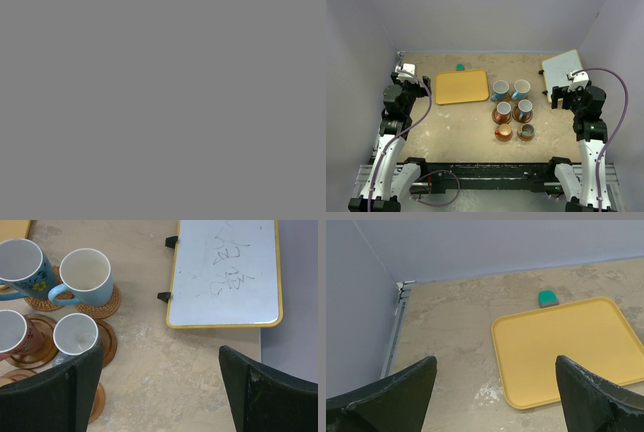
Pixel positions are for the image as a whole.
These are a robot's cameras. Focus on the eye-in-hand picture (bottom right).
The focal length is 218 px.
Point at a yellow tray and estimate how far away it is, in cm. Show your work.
Location: (572, 347)
Endpoints: (498, 367), (635, 334)
Size in pixels = sqrt((635 - 498)^2 + (367 - 334)^2) = 141 px
Physical size: about 31.0 cm
Depth = focal length * physical size / size in pixels = 218 * 31.0 / 141 = 47.9 cm
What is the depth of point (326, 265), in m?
0.404
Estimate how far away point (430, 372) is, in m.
0.135
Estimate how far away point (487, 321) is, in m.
0.540
